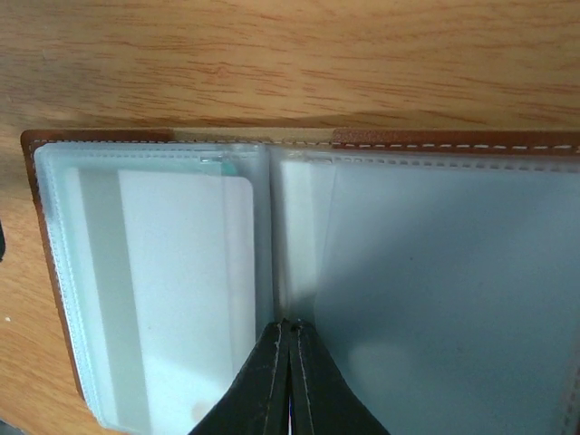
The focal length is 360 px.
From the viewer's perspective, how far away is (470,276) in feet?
0.227

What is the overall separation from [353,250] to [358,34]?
0.045m

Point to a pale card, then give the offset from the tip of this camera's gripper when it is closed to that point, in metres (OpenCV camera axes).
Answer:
(172, 290), offset (-0.031, -0.014, 0.000)

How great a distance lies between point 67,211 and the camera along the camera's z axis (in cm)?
10.0

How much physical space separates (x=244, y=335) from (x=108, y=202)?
50mm

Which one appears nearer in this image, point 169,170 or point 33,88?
point 169,170

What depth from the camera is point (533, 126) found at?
0.066 metres

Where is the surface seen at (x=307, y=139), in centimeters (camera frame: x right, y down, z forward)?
(0.5, -1.8, 8.3)

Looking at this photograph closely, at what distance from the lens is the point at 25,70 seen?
110 millimetres

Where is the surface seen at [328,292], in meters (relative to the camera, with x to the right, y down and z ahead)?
(0.010, 0.018, 0.083)

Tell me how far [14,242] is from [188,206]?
0.314 feet

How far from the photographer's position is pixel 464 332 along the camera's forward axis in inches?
2.85

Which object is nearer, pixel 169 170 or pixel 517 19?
pixel 517 19

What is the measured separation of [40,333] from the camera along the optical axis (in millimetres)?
146

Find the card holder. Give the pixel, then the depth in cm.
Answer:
[453, 139], 7.1 cm

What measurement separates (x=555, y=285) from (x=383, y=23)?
0.060m

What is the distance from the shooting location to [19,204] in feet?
0.422

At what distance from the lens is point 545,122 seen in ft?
0.215

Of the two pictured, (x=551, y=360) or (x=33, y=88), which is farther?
(x=33, y=88)
